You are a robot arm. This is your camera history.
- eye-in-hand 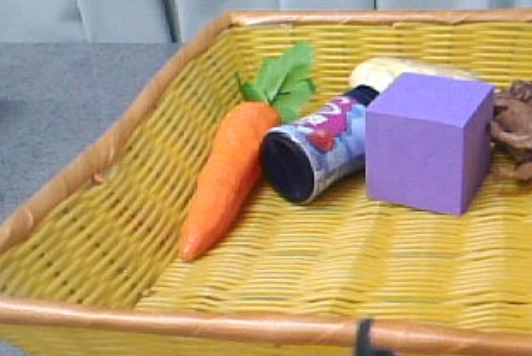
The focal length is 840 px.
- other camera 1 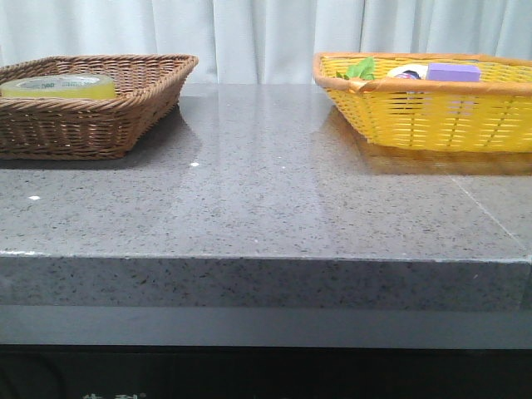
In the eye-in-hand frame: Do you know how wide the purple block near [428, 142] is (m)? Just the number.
0.075
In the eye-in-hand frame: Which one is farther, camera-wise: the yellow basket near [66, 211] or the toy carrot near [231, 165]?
toy carrot
